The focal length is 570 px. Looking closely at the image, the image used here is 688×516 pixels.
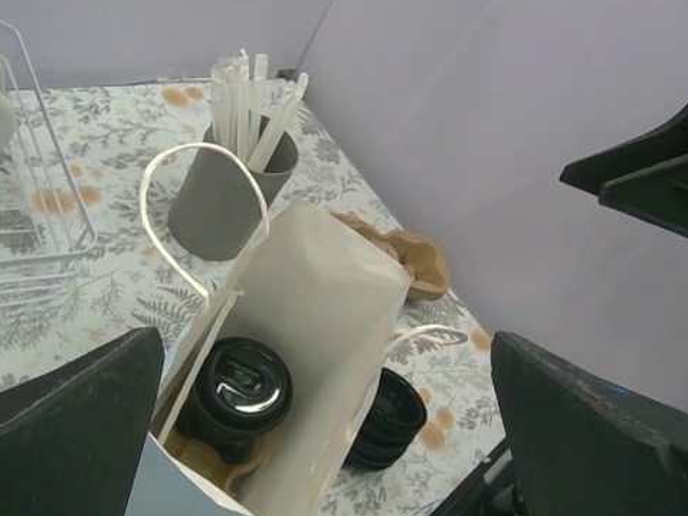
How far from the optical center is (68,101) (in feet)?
2.404

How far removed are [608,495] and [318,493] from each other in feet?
0.760

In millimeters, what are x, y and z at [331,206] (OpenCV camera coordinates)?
(-19, -79, 883)

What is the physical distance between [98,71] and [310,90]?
0.399 m

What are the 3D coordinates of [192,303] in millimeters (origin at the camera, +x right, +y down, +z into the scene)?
(-174, 52, 643)

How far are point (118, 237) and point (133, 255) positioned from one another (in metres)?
0.029

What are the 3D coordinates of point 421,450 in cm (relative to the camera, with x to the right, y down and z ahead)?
(9.4, 23.5, 68.5)

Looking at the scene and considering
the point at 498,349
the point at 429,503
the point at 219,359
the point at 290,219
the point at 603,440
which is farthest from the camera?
the point at 429,503

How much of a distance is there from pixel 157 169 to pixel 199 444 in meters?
0.396

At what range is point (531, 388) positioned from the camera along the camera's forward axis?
0.120 m

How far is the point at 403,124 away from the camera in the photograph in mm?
951

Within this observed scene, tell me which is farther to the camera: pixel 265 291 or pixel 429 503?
pixel 429 503

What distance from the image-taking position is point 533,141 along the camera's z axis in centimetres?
82.1

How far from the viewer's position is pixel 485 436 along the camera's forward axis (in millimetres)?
757

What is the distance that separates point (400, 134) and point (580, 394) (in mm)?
894

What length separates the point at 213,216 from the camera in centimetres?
64.4

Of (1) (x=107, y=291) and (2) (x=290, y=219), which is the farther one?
(1) (x=107, y=291)

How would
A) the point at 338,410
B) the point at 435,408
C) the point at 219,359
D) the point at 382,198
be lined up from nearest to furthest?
the point at 338,410, the point at 219,359, the point at 435,408, the point at 382,198

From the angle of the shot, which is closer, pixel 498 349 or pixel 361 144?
pixel 498 349

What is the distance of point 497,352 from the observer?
0.479 ft

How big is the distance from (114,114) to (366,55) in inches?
16.99

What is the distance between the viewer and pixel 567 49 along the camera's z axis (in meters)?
0.763

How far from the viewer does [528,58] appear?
79.8 centimetres
